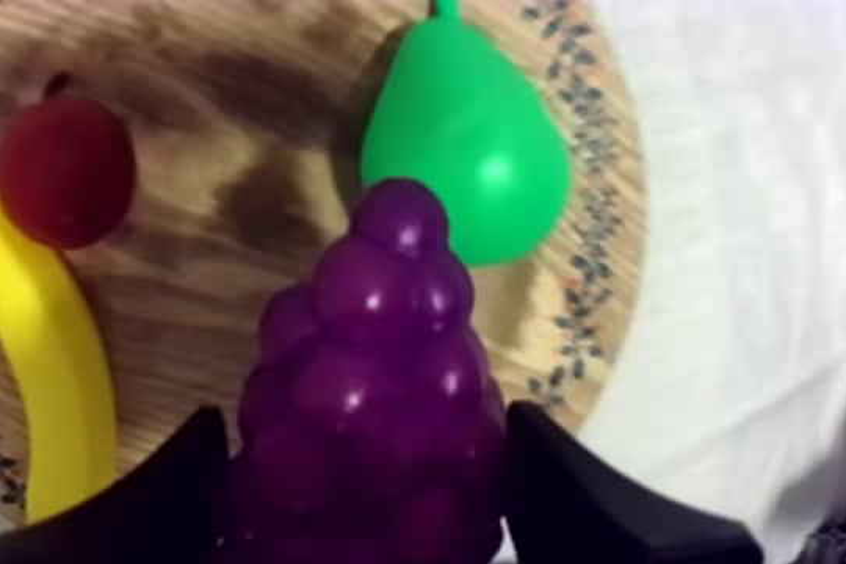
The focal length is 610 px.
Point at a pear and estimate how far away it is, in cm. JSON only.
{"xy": [461, 135], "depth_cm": 16.4}
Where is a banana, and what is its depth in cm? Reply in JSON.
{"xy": [14, 270], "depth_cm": 18.0}
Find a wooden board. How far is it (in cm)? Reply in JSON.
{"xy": [237, 80], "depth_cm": 20.8}
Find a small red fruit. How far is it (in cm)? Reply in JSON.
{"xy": [66, 166], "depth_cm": 16.4}
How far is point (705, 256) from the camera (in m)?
0.253
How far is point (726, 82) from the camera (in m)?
0.234
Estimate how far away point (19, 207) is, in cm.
16.7
